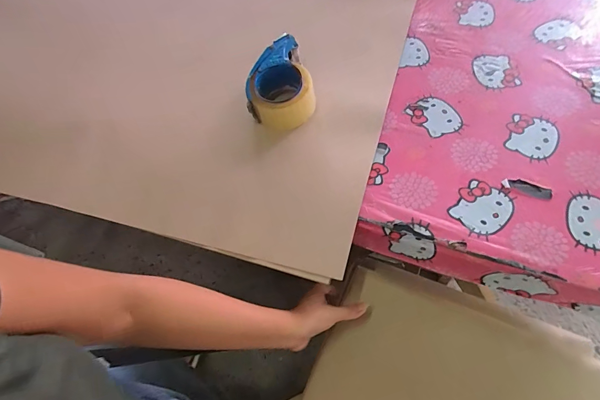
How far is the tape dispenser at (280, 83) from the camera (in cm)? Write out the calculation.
Edges: (281, 35), (281, 133)
Real size: about 16.6 cm
Size in pixels = 133 - 35 = 98 px
Focal length: about 340 px
Distance = focal length * real size / size in pixels = 340 * 16.6 / 98 = 57.6 cm
